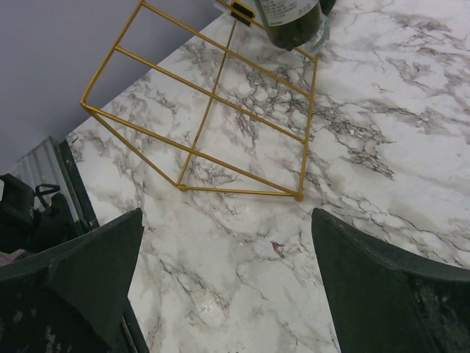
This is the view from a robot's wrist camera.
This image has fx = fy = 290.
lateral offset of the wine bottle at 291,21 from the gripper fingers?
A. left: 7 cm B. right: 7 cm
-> B.
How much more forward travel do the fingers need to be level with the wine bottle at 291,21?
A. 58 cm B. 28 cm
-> B.
